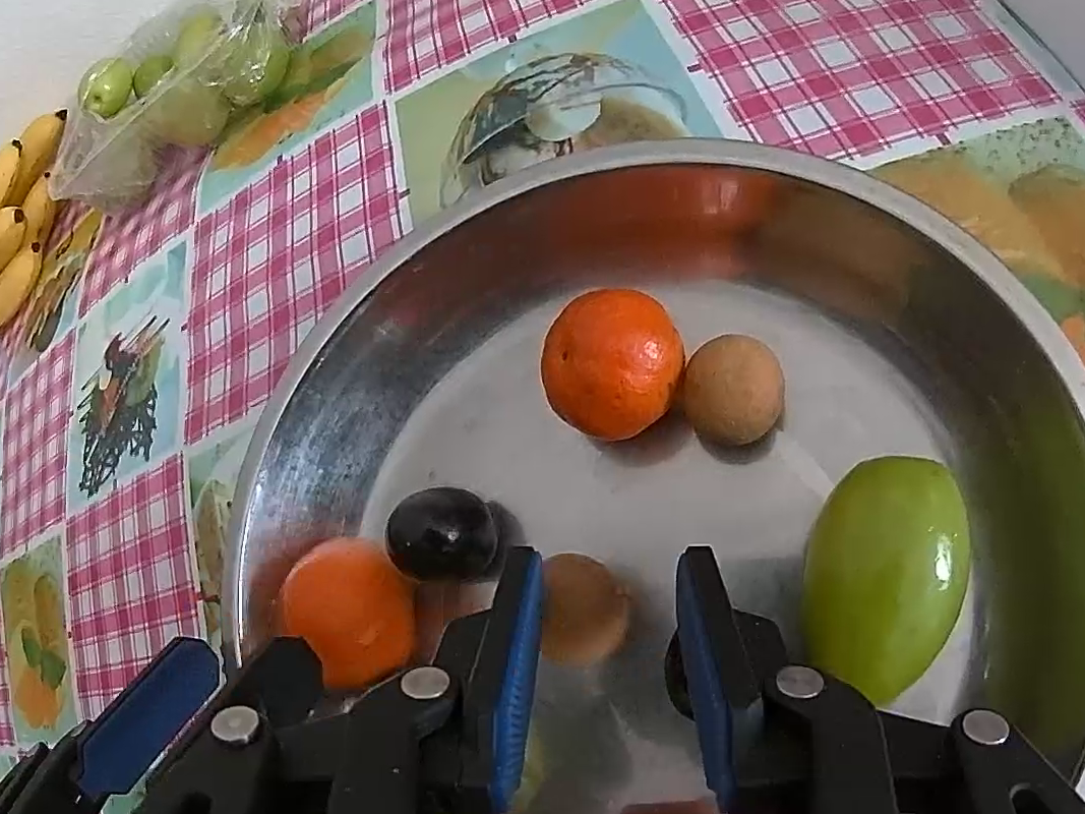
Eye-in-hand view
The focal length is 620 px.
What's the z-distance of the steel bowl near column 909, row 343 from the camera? about 145 millimeters
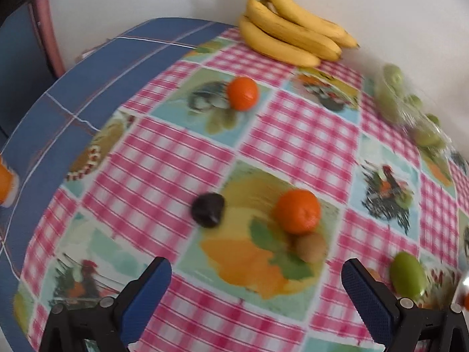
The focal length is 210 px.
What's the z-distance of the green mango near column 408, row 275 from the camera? about 146 millimeters
